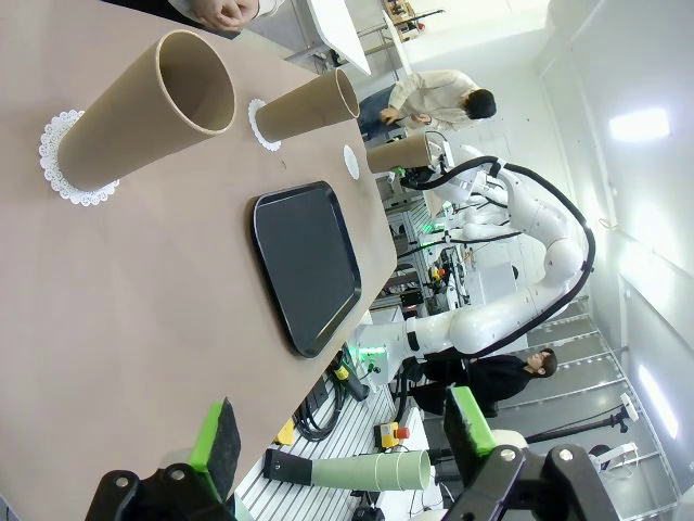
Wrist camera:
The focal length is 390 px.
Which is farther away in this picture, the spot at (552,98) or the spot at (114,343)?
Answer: spot at (552,98)
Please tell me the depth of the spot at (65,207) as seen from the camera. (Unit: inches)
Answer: 10.8
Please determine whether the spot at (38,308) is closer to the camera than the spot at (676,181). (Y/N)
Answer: Y
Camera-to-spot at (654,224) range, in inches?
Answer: 104.6
